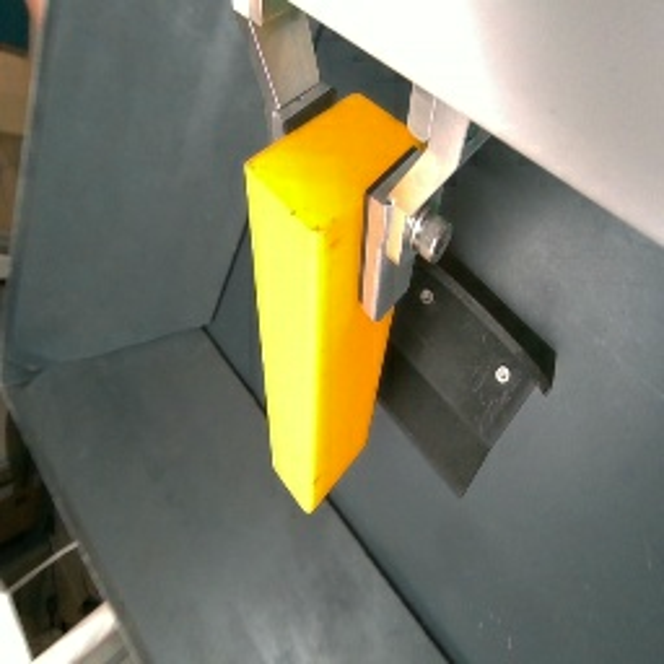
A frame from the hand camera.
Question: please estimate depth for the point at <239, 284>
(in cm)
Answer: Maybe 46.0 cm.

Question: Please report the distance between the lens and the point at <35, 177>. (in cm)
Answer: Around 39.4 cm.

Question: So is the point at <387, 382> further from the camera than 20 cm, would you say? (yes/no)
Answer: Yes.

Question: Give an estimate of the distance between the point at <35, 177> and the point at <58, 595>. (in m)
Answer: Around 2.559 m, point to point.

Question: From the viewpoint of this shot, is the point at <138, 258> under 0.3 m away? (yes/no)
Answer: No.

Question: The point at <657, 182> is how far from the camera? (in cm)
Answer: Somewhere near 6.0 cm.

